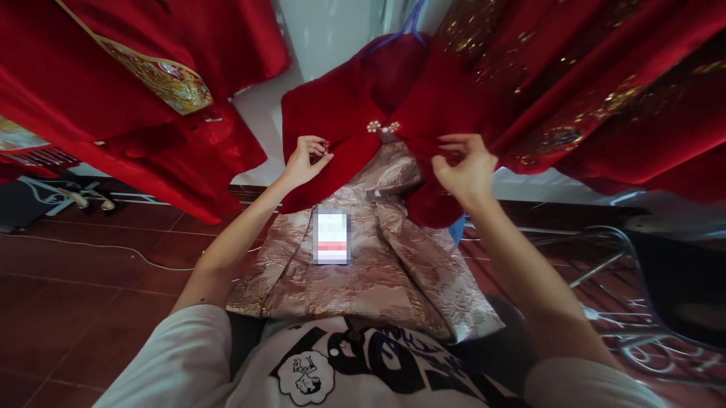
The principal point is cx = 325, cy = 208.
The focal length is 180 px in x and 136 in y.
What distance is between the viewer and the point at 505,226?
9.62 inches

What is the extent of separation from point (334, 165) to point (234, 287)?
1.141 ft

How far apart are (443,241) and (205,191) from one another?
2.621ft

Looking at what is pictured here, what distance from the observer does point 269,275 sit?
333 millimetres

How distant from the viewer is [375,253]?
380 millimetres

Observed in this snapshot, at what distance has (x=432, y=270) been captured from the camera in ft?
1.124

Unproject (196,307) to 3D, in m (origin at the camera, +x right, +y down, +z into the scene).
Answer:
(-0.145, 0.148, 0.208)

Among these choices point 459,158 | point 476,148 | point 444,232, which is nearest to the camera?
point 476,148

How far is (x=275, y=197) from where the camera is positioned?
1.090 feet

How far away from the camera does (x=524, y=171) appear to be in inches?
11.24

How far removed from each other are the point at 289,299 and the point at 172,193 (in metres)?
0.559

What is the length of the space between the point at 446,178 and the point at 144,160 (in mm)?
684

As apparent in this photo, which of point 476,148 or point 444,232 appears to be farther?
point 444,232

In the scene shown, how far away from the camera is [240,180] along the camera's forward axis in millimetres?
1043

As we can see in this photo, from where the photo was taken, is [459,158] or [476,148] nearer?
[476,148]

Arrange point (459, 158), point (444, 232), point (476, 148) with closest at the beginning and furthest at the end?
point (476, 148) → point (459, 158) → point (444, 232)

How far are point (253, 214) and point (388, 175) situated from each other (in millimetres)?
278

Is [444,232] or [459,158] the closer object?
[459,158]

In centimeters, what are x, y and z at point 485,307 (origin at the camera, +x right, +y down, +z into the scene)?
(27.9, 23.0, 32.3)

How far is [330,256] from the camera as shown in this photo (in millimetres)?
391

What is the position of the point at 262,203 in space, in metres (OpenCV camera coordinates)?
(-0.110, -0.011, 0.319)

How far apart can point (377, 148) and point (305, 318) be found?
0.393 m

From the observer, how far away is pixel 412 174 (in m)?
0.386
